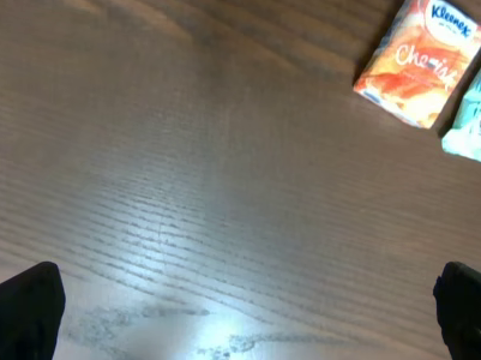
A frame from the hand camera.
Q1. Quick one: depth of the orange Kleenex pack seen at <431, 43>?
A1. 240 mm.

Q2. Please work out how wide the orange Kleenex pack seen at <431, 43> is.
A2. 53 mm.

